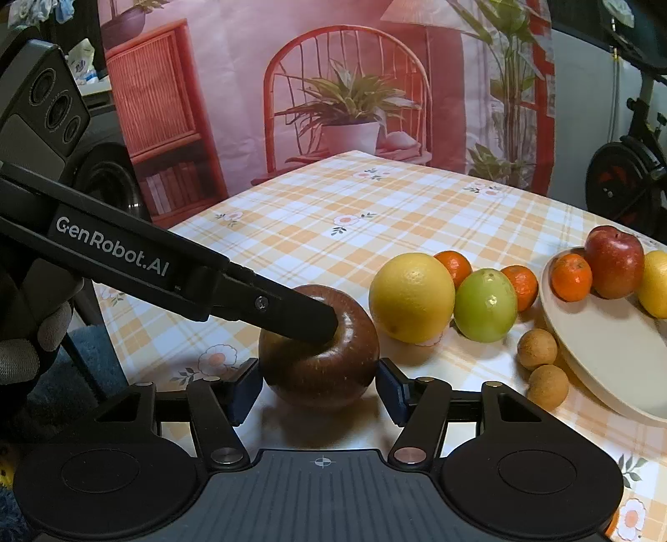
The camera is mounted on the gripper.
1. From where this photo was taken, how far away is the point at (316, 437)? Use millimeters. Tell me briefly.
The distance from the camera to the point at (316, 437) is 157 millimeters.
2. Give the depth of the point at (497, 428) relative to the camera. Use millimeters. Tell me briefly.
The distance from the camera to the point at (497, 428) is 60 millimeters.
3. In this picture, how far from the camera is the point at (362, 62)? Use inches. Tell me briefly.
From the viewpoint of this photo, the point at (362, 62) is 21.9 inches away.
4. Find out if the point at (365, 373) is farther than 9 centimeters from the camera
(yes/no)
Yes
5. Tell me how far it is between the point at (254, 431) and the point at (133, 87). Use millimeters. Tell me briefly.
Taking depth into account, the point at (254, 431) and the point at (133, 87) are 716 millimeters apart.
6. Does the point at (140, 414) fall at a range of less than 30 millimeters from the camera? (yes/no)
No
